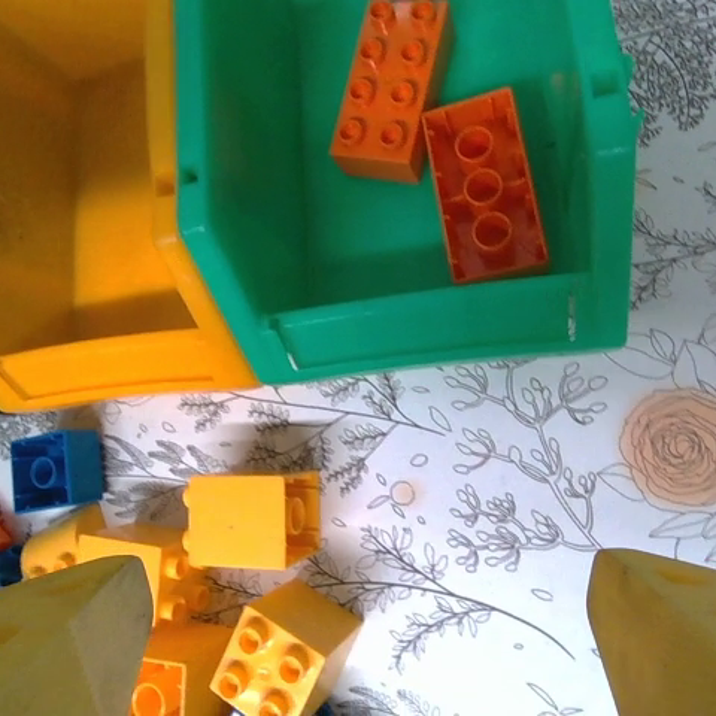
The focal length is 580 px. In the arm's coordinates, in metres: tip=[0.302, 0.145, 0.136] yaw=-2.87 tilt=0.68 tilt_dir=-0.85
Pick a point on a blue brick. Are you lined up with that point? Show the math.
Blue brick: at (57, 470)
Going straight down, the gripper lands at: (480, 509)
Gap right in the image ~ -0.172 m
Gap up in the image ~ 0.015 m
Image right, in the arm's axes = (cos(yaw), sin(yaw)) = (cos(-2.87), sin(-2.87)) = (-0.963, -0.268)
Image up, in the arm's axes = (-sin(yaw), cos(yaw)) = (0.268, -0.963)
Move = gap right * image right + gap up * image up = -0.172 * (-0.963, -0.268) + 0.015 * (0.268, -0.963) = (0.170, 0.032) m
Goal = tip + move = (0.302, 0.145) + (0.170, 0.032) = (0.472, 0.177) m
Distance to move = sqrt(0.170**2 + 0.032**2) = 0.173 m
Lined up (within 0.02 m)? 0.173 >= 0.02, so no
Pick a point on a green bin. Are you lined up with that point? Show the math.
Green bin: at (403, 336)
Going straight down, the gripper lands at: (480, 509)
Gap right in the image ~ -0.015 m
Gap up in the image ~ 0.056 m
Image right, in the arm's axes = (cos(yaw), sin(yaw)) = (cos(-2.87), sin(-2.87)) = (-0.963, -0.268)
Image up, in the arm's axes = (-sin(yaw), cos(yaw)) = (0.268, -0.963)
Move = gap right * image right + gap up * image up = -0.015 * (-0.963, -0.268) + 0.056 * (0.268, -0.963) = (0.029, -0.050) m
Goal = tip + move = (0.302, 0.145) + (0.029, -0.050) = (0.331, 0.095) m
Distance to move = sqrt(0.029**2 + (-0.050)**2) = 0.058 m
Lined up (within 0.02 m)? 0.058 >= 0.02, so no
